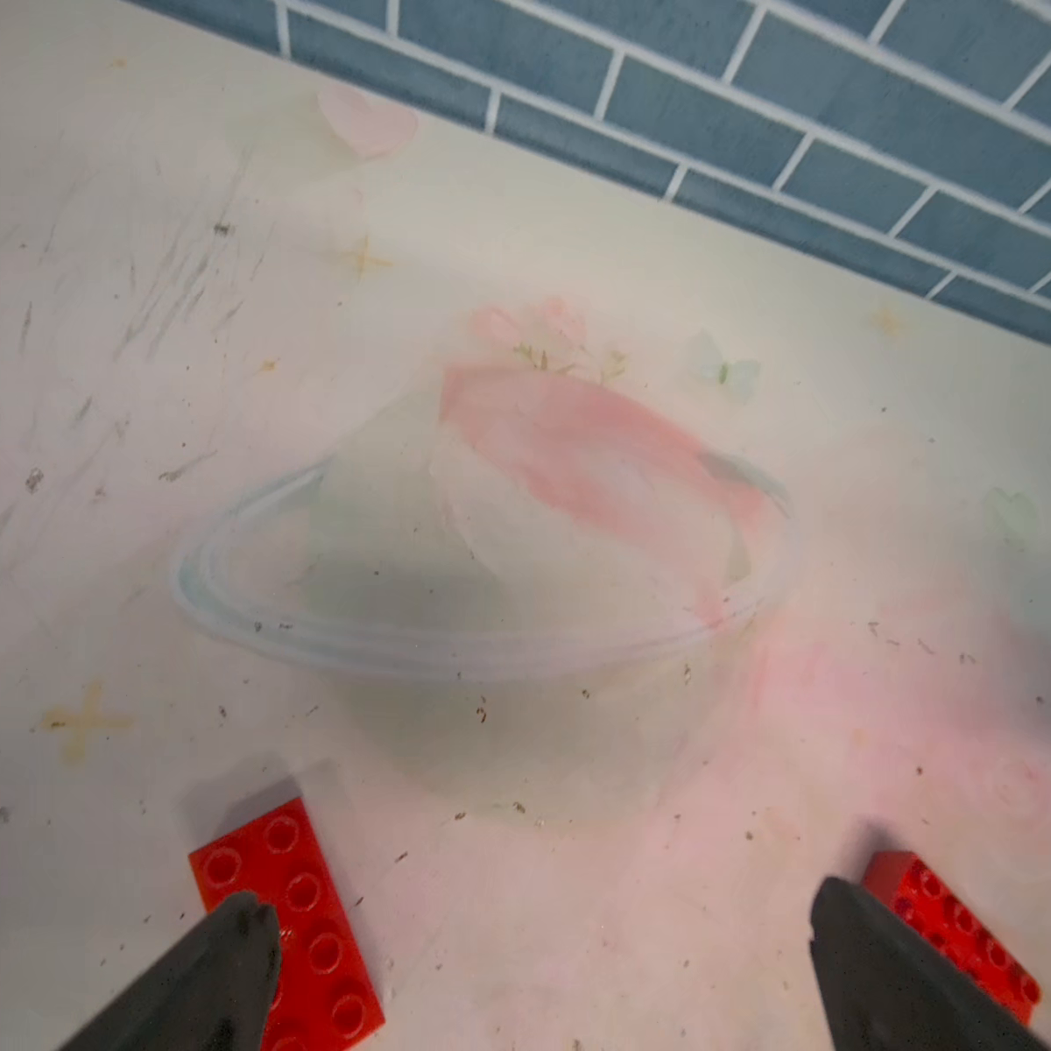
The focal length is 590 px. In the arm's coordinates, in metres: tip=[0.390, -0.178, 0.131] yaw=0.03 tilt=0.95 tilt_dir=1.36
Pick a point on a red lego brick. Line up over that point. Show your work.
Red lego brick: at (903, 885)
Spot straight below the gripper: (432, 879)
Gap right in the image ~ 0.173 m
Gap up in the image ~ -0.003 m
Image right, in the arm's axes = (cos(yaw), sin(yaw)) = (cos(0.03), sin(0.03)) = (1.000, 0.030)
Image up, in the arm's axes = (-sin(yaw), cos(yaw)) = (-0.030, 1.000)
Move = gap right * image right + gap up * image up = 0.173 * (1.000, 0.030) + (-0.003) * (-0.030, 1.000) = (0.173, 0.002) m
Target = tip + move = (0.390, -0.178) + (0.173, 0.002) = (0.563, -0.176) m
Length of the move = sqrt(0.173**2 + 0.002**2) = 0.173 m
Lined up already (within 0.02 m)? 0.173 >= 0.02, so no
